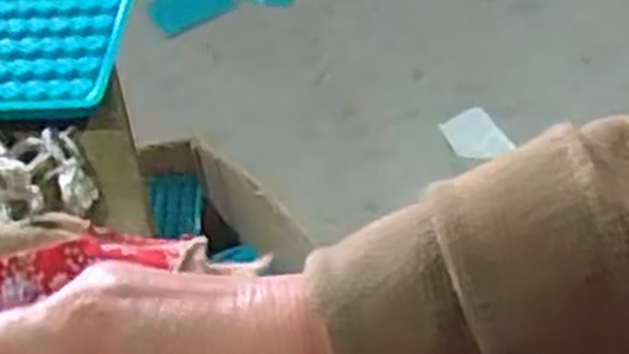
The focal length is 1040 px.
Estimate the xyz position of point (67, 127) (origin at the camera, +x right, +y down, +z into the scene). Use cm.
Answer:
(-11.7, -2.4, 50.0)

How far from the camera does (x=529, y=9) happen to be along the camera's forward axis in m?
1.58

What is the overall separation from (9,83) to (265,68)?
3.514 feet

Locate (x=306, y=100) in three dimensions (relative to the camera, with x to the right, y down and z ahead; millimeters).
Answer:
(-12, -111, 1511)

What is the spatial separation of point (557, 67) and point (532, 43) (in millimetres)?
52

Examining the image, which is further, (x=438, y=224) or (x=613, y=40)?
(x=613, y=40)

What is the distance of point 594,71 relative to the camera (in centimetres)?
156.7

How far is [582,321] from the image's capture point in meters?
0.32

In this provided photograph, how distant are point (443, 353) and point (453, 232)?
0.122 ft

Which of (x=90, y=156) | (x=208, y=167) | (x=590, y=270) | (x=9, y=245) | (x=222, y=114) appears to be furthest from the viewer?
(x=222, y=114)

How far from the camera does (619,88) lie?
1581mm

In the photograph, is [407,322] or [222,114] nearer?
[407,322]

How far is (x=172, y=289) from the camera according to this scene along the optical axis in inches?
13.19

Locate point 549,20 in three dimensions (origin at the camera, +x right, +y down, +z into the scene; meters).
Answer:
(0.361, -0.242, 1.583)

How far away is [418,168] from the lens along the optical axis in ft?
4.49

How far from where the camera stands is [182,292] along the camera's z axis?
1.099 ft

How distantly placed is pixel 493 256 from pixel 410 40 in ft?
4.08

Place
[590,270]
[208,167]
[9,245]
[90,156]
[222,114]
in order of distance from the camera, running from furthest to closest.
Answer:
[222,114], [208,167], [90,156], [9,245], [590,270]

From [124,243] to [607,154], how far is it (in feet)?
0.66

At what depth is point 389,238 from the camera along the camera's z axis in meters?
0.33

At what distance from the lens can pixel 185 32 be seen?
1.63 m

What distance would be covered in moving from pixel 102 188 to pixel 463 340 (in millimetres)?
220

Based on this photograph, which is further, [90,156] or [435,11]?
[435,11]
